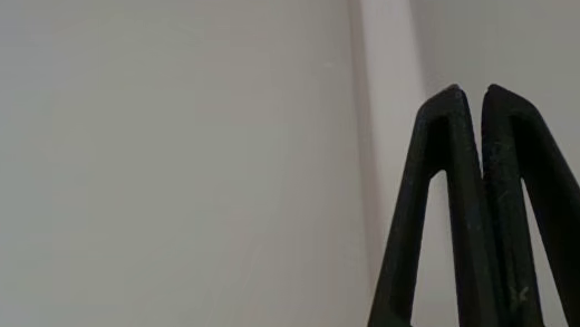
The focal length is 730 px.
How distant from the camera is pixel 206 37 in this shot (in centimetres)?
32.4

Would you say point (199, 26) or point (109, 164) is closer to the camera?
point (109, 164)

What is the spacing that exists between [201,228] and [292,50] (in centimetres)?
9.2

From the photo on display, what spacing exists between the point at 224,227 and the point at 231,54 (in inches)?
3.50

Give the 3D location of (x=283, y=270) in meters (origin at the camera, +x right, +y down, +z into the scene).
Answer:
(-0.001, 0.036, 0.244)

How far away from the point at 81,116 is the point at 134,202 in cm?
5.4

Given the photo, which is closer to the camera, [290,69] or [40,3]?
[290,69]

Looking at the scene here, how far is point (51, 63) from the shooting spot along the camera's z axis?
12.95 inches

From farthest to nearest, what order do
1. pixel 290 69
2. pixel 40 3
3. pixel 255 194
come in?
pixel 40 3 > pixel 290 69 > pixel 255 194

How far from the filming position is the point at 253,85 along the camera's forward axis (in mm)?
301

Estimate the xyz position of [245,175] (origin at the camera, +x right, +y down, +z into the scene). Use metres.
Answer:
(-0.015, 0.004, 0.271)

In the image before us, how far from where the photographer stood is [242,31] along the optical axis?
0.323 metres

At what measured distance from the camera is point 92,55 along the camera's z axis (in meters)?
0.328

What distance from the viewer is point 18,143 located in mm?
301

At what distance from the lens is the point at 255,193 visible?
0.265m

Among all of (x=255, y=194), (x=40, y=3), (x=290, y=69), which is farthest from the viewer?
(x=40, y=3)

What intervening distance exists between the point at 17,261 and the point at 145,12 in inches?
5.15

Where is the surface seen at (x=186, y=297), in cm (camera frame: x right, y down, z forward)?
(-3.2, 4.4, 24.3)

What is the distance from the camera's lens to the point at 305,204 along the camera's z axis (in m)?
0.259

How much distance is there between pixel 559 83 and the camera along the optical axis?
1.095 ft

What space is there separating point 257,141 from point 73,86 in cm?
8.8

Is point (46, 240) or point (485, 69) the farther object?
point (485, 69)

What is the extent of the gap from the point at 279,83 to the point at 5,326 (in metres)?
0.132
